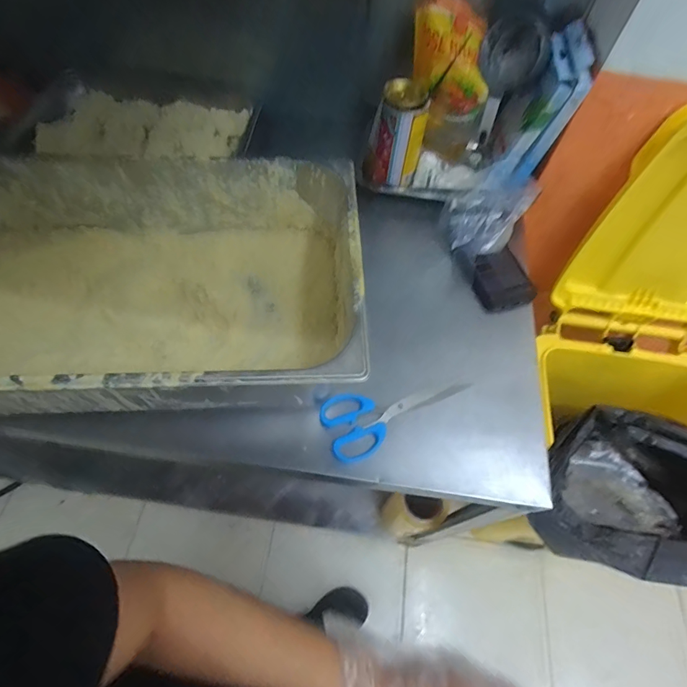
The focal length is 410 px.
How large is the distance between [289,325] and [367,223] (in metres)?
0.234

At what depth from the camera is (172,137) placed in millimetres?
654

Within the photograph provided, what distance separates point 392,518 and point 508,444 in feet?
1.999

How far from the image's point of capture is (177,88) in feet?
2.832

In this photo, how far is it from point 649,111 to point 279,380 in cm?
64.6

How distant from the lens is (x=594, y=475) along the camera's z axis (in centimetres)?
83.2

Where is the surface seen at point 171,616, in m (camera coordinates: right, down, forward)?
(-0.126, 0.200, 0.300)

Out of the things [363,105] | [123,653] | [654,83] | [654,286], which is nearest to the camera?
[123,653]

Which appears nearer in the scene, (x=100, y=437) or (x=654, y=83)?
(x=100, y=437)

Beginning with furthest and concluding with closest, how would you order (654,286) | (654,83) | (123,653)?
(654,286)
(654,83)
(123,653)

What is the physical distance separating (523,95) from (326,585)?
1.181m

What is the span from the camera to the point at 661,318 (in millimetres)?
836

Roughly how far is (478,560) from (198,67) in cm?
139.4

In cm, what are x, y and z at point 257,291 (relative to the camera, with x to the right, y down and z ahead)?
(-12.8, -7.6, 60.2)

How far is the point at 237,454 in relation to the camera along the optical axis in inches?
19.44

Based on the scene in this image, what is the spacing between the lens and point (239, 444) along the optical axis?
49.5 cm

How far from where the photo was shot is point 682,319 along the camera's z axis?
2.738ft

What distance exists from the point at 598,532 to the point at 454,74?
0.763 m

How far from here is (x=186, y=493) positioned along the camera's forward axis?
1.127 meters

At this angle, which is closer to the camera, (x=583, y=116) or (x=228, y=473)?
(x=583, y=116)

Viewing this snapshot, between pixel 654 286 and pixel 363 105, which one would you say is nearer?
pixel 363 105

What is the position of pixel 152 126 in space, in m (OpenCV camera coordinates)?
(-0.322, -0.366, 0.689)

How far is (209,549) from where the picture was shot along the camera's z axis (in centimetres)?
111.9
